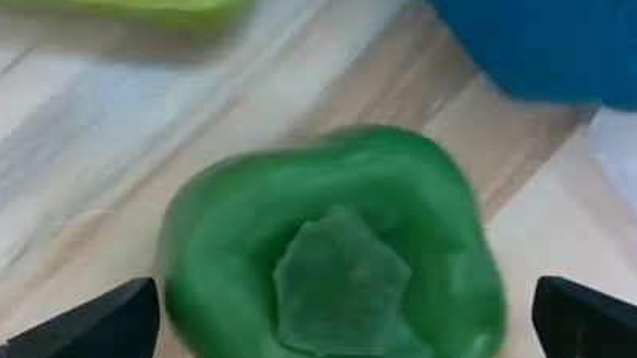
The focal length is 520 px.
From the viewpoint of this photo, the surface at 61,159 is 156 mm away.
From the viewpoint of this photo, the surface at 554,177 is 204 mm away.
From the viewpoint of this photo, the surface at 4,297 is 152 mm away.
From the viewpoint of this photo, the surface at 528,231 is 201 mm away.
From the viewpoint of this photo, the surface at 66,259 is 157 mm away.
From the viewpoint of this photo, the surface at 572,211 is 207 mm away.
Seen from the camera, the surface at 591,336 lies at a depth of 89 mm.
